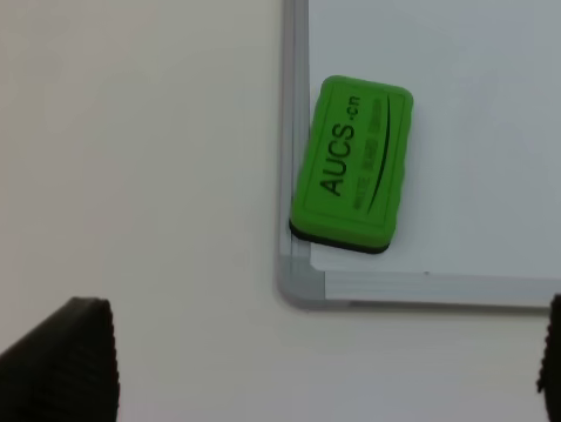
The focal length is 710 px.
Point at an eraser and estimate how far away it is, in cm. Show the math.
Pixel: (352, 163)
Edges: (304, 154), (404, 174)
Size in pixels = √((404 − 304)² + (174 − 154)²) = 102 px
Actual size ≈ 5.8 cm
Depth = focal length × actual size / size in pixels = 710 × 5.8 / 102 = 40.4 cm
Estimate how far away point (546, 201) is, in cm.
42.9
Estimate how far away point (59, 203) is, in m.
0.404
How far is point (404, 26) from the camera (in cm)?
50.4
